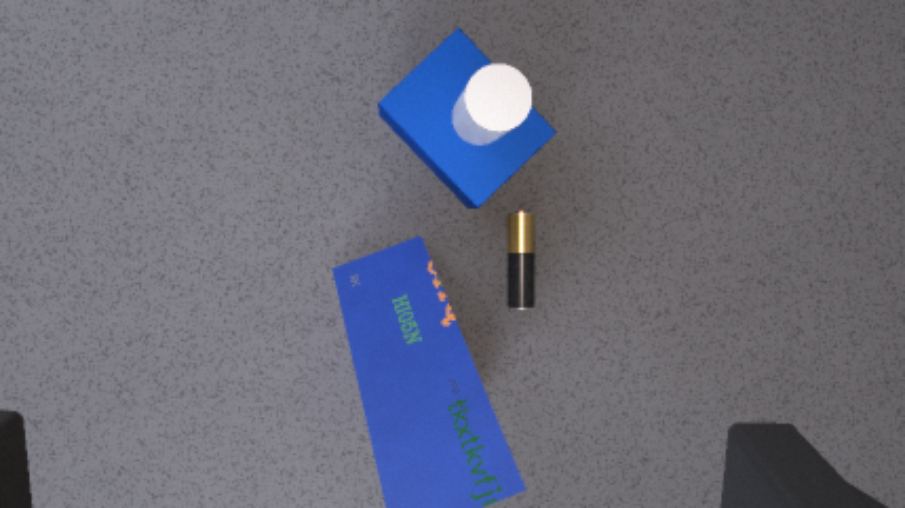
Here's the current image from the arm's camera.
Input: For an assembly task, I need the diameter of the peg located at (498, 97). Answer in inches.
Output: 1.0 inches
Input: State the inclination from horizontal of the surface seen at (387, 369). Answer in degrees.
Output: 56°
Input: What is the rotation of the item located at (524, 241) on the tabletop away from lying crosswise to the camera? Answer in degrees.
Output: 90°
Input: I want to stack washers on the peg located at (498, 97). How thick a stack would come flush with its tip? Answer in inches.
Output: 2.5 inches
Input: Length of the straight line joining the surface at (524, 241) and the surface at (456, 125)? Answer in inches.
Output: 3.2 inches
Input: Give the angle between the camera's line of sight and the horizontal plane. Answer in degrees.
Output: 84°
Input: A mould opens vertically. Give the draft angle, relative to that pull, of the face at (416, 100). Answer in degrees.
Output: 90°
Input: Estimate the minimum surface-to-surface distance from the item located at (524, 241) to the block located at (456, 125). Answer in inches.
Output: 0.6 inches
